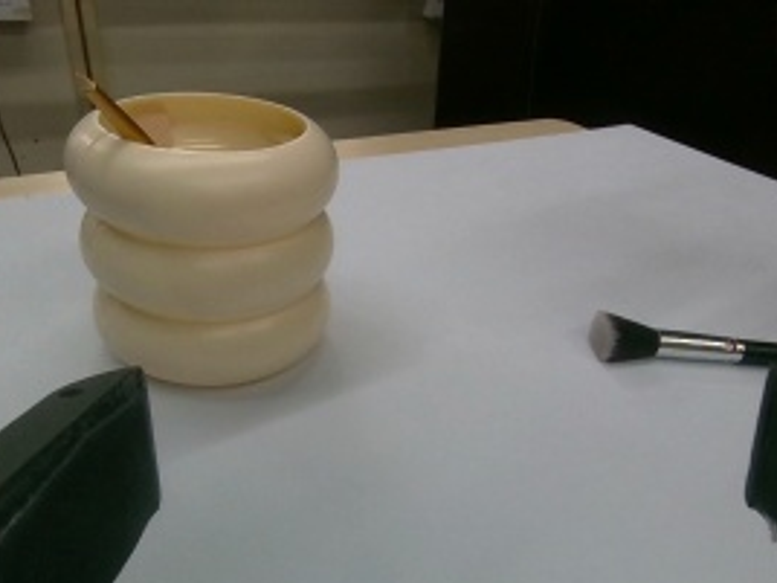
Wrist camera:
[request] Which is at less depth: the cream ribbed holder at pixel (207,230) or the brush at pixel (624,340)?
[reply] That would be the cream ribbed holder.
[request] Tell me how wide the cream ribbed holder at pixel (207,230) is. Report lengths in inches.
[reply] Somewhere near 3.8 inches.
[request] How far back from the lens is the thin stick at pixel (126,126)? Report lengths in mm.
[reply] Around 213 millimeters.
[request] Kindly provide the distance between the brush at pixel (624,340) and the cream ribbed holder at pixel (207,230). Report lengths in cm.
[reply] The distance is about 20.2 centimeters.
